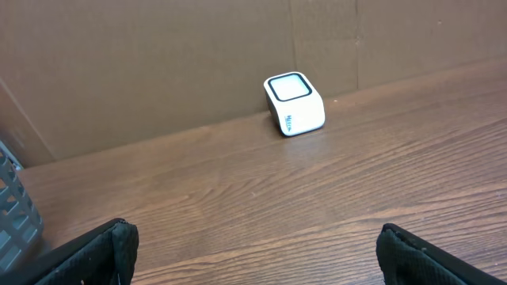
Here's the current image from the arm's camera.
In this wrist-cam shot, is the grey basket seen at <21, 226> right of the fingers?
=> No
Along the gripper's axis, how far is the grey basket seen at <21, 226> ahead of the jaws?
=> Roughly 16 centimetres
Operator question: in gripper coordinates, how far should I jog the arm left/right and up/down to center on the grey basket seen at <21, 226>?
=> 28 centimetres to the left; 15 centimetres down
